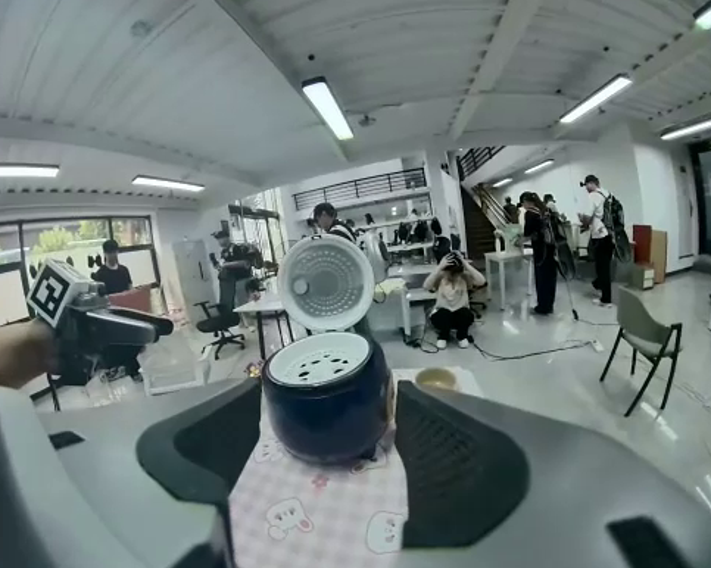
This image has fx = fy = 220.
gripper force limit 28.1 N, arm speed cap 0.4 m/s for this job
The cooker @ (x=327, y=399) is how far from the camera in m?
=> 0.4 meters.
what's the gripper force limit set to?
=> The gripper force limit is 28.1 N.
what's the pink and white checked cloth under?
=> It's under the dark blue cooker.
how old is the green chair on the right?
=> can't tell from a photo
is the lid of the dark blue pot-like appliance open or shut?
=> It's open, with the lid standing up.
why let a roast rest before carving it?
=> Resting lets the juices settle back into the meat so less runs out when you cut it.
